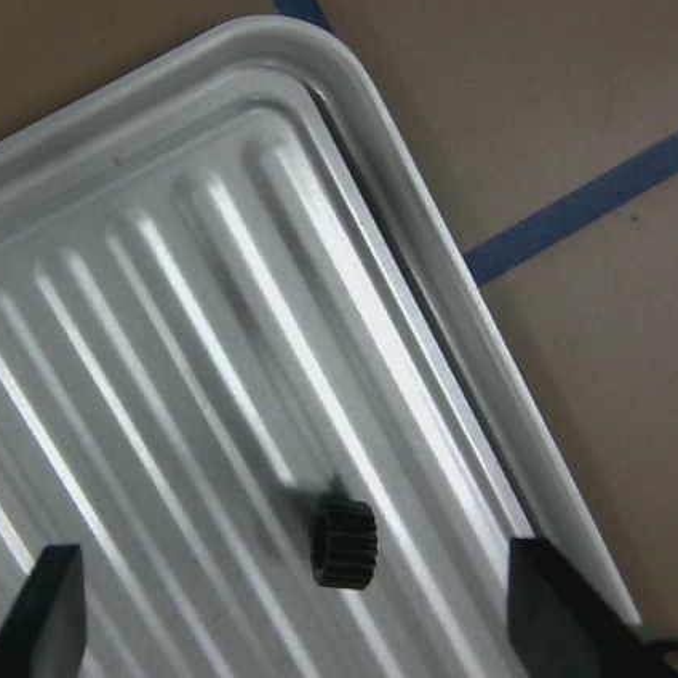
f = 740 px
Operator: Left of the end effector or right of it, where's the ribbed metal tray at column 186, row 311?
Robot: Easy: left.
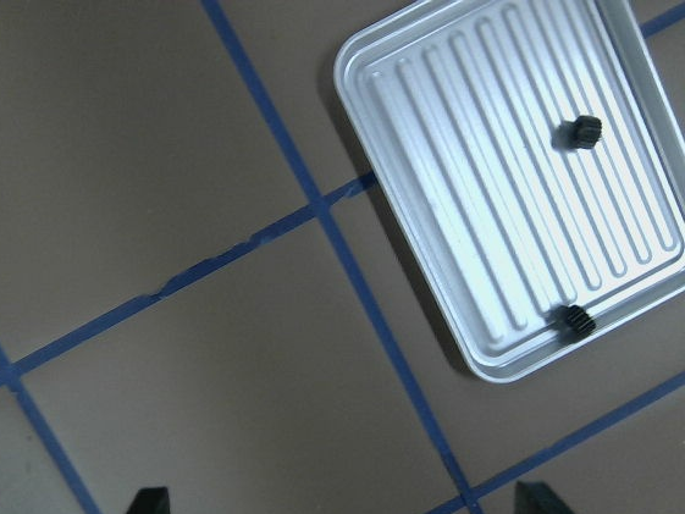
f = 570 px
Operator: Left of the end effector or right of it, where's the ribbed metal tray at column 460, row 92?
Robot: Easy: right.
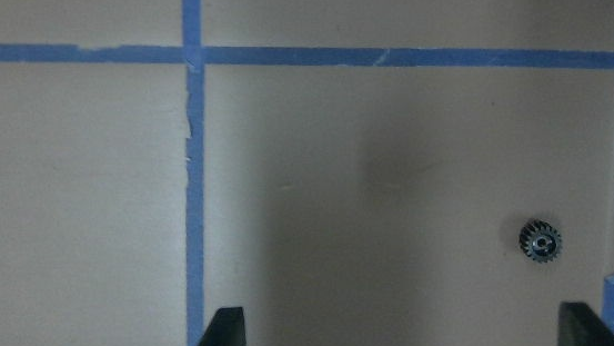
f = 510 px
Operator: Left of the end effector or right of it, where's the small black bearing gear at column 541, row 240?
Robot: Easy: right.
